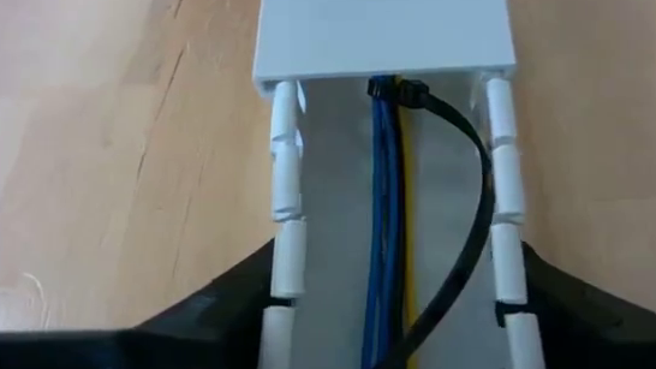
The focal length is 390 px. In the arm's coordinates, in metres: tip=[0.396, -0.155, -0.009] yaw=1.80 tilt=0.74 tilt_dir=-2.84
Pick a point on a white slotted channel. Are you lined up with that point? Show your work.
White slotted channel: at (285, 190)
Where the gripper would land if lowered straight down: (386, 253)
Error right in the image ≈ -0.022 m
Error up in the image ≈ 0.006 m
Image right, in the arm's axes = (cos(yaw), sin(yaw)) = (cos(1.80), sin(1.80)) = (-0.227, 0.974)
Image up, in the arm's axes = (-sin(yaw), cos(yaw)) = (-0.974, -0.227)
Move = error right × image right + error up × image up = -0.022 × (-0.227, 0.974) + 0.006 × (-0.974, -0.227) = (-0.001, -0.023) m
New position = tip + move = (0.396, -0.155) + (-0.001, -0.023) = (0.395, -0.178) m
Length of the move = √((-0.001)² + (-0.023)²) = 0.023 m
Lined up (within 0.02 m)? 0.023 ≥ 0.02, so no
